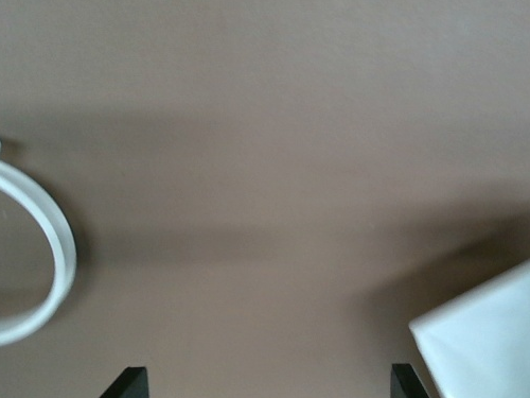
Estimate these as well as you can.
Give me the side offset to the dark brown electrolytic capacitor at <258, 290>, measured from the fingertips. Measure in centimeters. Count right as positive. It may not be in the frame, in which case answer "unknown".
unknown

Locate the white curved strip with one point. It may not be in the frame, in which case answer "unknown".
<56, 246>

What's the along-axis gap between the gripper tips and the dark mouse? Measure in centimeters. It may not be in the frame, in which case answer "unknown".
unknown

